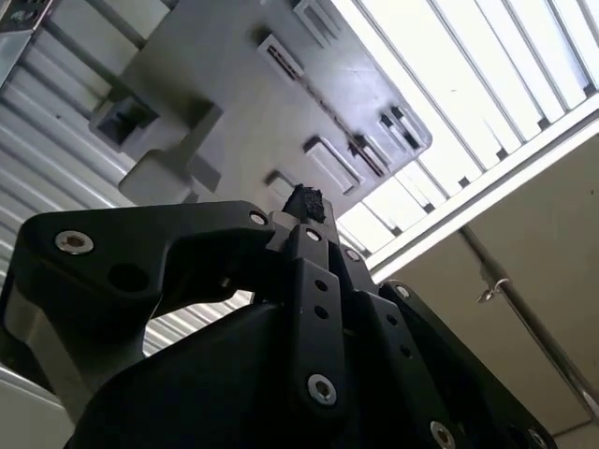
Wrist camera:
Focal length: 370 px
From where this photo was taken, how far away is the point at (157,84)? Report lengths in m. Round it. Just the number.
0.29
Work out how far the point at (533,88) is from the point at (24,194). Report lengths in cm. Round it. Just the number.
46
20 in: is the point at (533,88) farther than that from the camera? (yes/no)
no
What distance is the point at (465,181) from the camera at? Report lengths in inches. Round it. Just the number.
14
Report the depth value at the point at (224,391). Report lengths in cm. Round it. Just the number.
6
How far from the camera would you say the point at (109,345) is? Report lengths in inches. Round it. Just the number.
3
